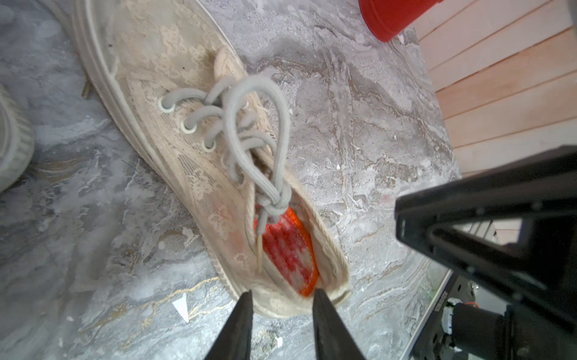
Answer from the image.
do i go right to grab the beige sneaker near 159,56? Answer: No
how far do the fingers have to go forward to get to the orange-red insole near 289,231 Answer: About 4.4 centimetres along the axis.
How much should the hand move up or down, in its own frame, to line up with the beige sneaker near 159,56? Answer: You'd move 9.8 centimetres up.
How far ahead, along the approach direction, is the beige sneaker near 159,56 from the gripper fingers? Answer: About 8.1 centimetres.
